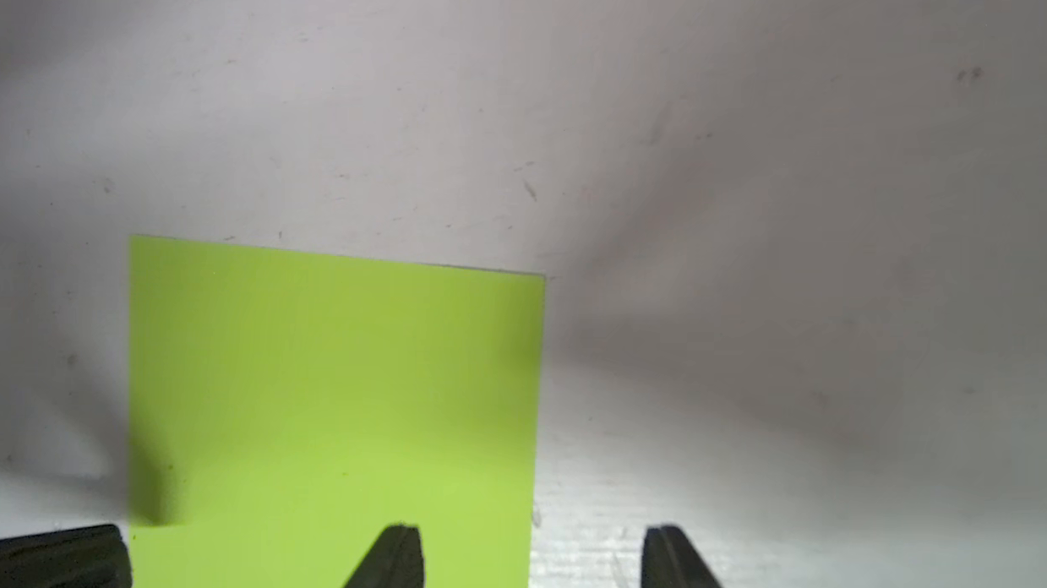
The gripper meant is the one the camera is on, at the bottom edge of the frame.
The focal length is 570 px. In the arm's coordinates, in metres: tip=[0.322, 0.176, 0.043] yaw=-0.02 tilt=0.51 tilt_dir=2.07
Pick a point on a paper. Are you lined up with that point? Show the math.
Paper: at (335, 381)
Where the gripper would land: (571, 468)
Error right in the image ~ -0.058 m
Error up in the image ~ 0.014 m
Image right, in the arm's axes = (cos(yaw), sin(yaw)) = (cos(-0.02), sin(-0.02)) = (1.000, -0.020)
Image up, in the arm's axes = (-sin(yaw), cos(yaw)) = (0.020, 1.000)
Move = error right * image right + error up * image up = -0.058 * (1.000, -0.020) + 0.014 * (0.020, 1.000) = (-0.058, 0.015) m
New position = tip + move = (0.322, 0.176) + (-0.058, 0.015) = (0.264, 0.191) m
Distance to move = sqrt((-0.058)**2 + 0.015**2) = 0.060 m
Lined up (within 0.02 m)? 0.060 >= 0.02, so no
